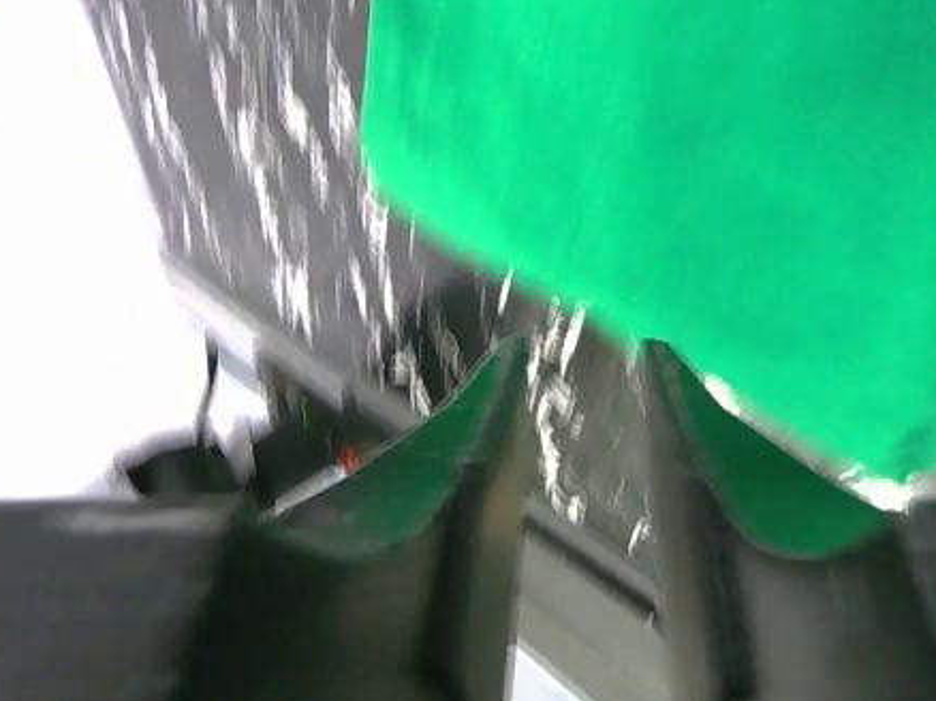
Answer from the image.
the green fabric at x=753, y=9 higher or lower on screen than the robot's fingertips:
higher
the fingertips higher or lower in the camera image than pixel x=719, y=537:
higher
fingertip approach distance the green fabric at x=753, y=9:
9.9 cm
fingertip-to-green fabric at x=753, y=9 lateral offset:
4.2 cm right
